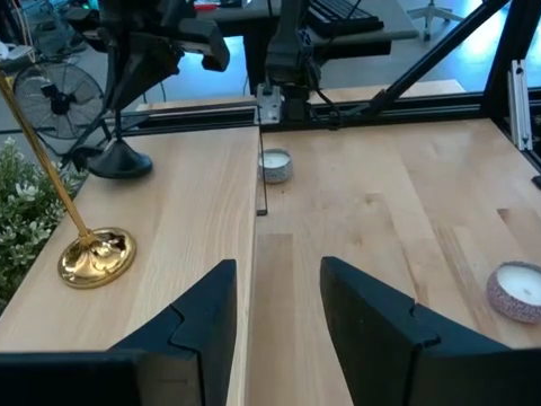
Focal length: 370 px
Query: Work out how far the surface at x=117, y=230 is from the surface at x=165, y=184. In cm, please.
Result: It's about 8.0 cm.
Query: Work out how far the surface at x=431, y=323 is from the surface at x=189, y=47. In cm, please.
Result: It's about 34.1 cm.
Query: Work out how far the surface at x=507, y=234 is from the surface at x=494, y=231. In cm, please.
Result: It's about 1.5 cm.
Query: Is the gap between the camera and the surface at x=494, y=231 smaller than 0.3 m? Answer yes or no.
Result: no
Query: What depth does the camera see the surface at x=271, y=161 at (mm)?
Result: Somewhere near 600 mm.
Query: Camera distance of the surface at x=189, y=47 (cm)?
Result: I'd say 34.4 cm.
